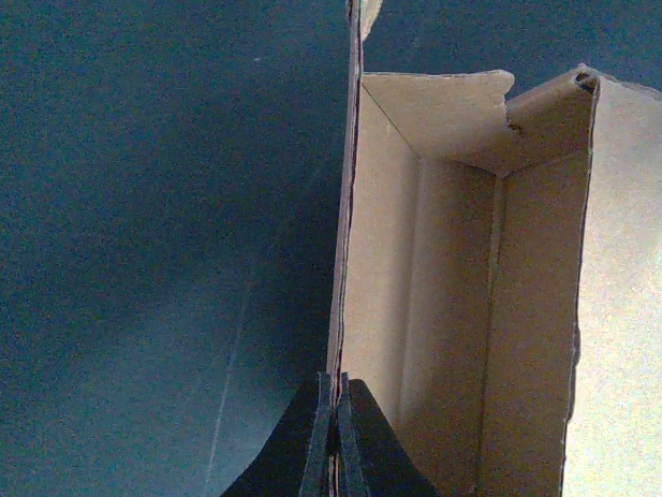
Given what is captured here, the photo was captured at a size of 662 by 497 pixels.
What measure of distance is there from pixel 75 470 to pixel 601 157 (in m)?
0.240

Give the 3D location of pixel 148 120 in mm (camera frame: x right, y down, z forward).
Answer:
(-85, -59, 195)

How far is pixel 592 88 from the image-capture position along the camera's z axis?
129 millimetres

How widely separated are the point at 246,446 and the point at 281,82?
0.581ft

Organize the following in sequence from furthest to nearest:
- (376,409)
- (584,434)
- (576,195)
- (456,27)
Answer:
(456,27)
(576,195)
(584,434)
(376,409)

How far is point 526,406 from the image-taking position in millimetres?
170

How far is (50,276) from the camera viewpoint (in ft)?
0.609

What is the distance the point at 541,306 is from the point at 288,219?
0.119m

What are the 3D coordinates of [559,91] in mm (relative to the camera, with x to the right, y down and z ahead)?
(73, -50, 135)

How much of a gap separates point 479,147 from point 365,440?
0.479 ft

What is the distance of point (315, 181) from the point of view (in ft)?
0.688

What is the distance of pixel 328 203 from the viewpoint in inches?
8.28

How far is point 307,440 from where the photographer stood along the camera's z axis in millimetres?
63

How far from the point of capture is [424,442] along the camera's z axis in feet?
0.632

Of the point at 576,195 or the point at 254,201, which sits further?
the point at 254,201

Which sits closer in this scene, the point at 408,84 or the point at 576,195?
the point at 408,84

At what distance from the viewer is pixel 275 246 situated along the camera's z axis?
20.5 cm

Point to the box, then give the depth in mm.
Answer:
(447,315), 196 mm
